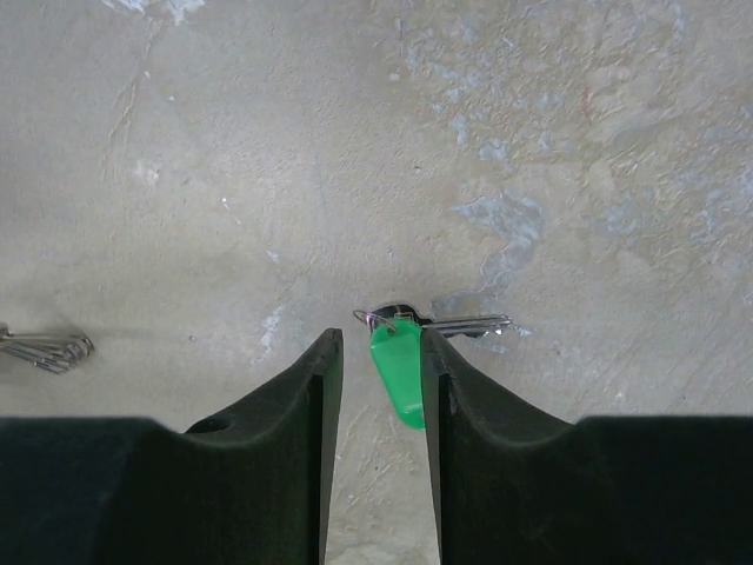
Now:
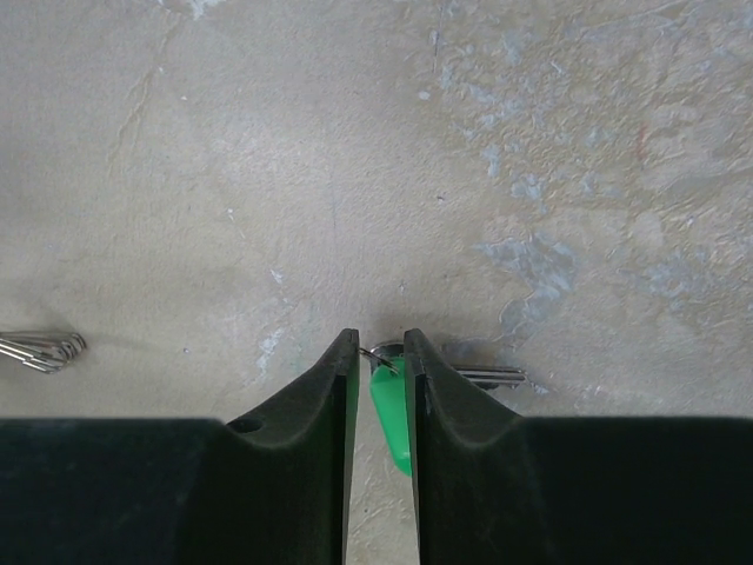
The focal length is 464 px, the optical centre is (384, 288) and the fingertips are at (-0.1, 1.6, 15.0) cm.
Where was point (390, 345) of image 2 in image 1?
[385, 307]
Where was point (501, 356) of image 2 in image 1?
[486, 305]
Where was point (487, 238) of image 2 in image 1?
[463, 199]
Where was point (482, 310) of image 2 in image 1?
[465, 265]
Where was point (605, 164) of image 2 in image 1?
[558, 123]
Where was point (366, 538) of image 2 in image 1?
[379, 495]
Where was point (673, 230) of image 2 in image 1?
[622, 175]
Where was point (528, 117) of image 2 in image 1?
[488, 87]
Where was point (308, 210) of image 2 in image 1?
[298, 191]
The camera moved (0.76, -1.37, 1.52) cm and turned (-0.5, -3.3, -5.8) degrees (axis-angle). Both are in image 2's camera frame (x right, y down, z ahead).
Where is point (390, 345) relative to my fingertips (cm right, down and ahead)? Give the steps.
Same point in image 1: (385, 307)
Lens distortion: small
Corrected for the turn = (385, 307) rotated by (0.5, 3.3, 5.8) degrees = (410, 304)
Disparity in y = 304 - 345 = -41 px
Pixels from centre = 304 - 288 = 16 px
Depth = (focal length × move down - pixels from centre × move ahead) / disparity = (464 × (-1.37) - 16 × 1.52) / (-41) = (-635.68 - 24.32) / (-41) = -660 / (-41) = 16.1 cm
Right of the camera = (x - centre x) × depth / focal length = (390 - 384) × 16.1 / 464 = 0.2 cm
Down from the camera = (y - centre y) × depth / focal length = (345 - 288) × 16.1 / 464 = 2.0 cm
From the fingertips = (right, down, depth) - fingertips = (0.2, 2.0, 16.1) - (-0.1, 1.6, 15.0) = (0.3, 0.4, 1.1) cm
Between the fingers? maybe
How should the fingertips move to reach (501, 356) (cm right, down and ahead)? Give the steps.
Same point in image 1: (486, 305)
Lens distortion: small
Corrected for the turn = (486, 305) rotated by (0.5, 3.3, 5.8) degrees = (512, 313)
Disparity in y = 313 - 356 = -43 px
Pixels from centre = 313 - 288 = 25 px
Depth = (focal length × move down - pixels from centre × move ahead) / disparity = (464 × (-1.37) - 25 × 1.52) / (-43) = (-635.68 - 38) / (-43) = -673.68 / (-43) = 15.7 cm
Right of the camera = (x - centre x) × depth / focal length = (501 - 384) × 15.7 / 464 = 4.0 cm
Down from the camera = (y - centre y) × depth / focal length = (356 - 288) × 15.7 / 464 = 2.3 cm
From the fingertips = (right, down, depth) - fingertips = (4.0, 2.3, 15.7) - (-0.1, 1.6, 15.0) = (4.1, 0.7, 0.7) cm
Between the fingers? maybe
